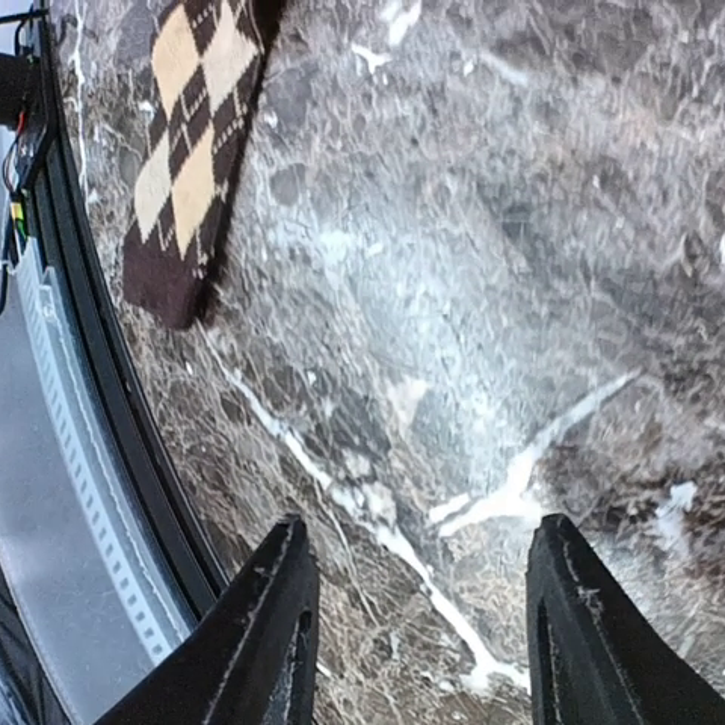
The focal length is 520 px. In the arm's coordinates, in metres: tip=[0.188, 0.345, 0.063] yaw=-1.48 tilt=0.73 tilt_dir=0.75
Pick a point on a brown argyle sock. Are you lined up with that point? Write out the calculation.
Brown argyle sock: pixel (212, 44)
Where the gripper would land if lowered vertically: (533, 471)
Offset right in the image: about -0.130 m
Offset up in the image: about 0.161 m
Image right, in the arm's axes = (cos(yaw), sin(yaw)) = (cos(-1.48), sin(-1.48)) = (0.091, -0.996)
Image up, in the arm's axes = (-sin(yaw), cos(yaw)) = (0.996, 0.091)
Move = offset right * image right + offset up * image up = -0.130 * (0.091, -0.996) + 0.161 * (0.996, 0.091) = (0.149, 0.144) m
Target = tip + move = (0.188, 0.345) + (0.149, 0.144) = (0.337, 0.489) m
Distance to move = sqrt(0.149^2 + 0.144^2) = 0.207 m
Lined up (within 0.02 m)? 0.207 >= 0.02, so no
